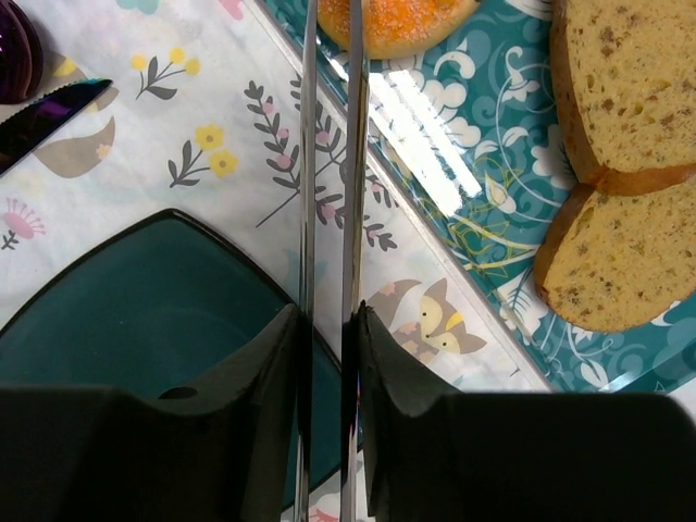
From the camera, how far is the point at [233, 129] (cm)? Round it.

22 cm

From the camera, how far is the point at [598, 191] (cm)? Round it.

20 cm

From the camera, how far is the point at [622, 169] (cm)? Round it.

18 cm

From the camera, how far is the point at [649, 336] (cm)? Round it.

25 cm

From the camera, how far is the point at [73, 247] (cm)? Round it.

23 cm

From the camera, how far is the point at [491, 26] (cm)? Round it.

20 cm

